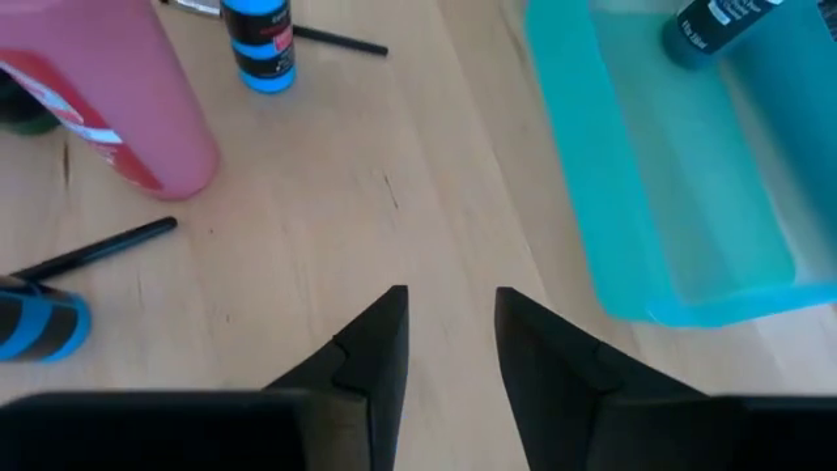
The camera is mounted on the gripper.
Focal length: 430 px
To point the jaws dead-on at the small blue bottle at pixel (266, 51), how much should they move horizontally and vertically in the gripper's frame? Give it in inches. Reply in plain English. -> The in-plane displacement from the gripper axis to the small blue bottle at pixel (266, 51) amounts to 3.5 in left and 2.6 in up.
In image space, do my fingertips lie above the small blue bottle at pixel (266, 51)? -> No.
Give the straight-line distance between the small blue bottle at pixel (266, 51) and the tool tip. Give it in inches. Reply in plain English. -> The separation between the fingertips and the small blue bottle at pixel (266, 51) measures 7.2 in.
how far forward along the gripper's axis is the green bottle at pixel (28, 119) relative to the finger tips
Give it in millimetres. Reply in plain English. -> In the gripper's forward direction, the gap from the tips to the green bottle at pixel (28, 119) measures 121 mm.
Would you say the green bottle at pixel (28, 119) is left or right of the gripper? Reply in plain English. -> To center on the green bottle at pixel (28, 119), the arm must translate left.
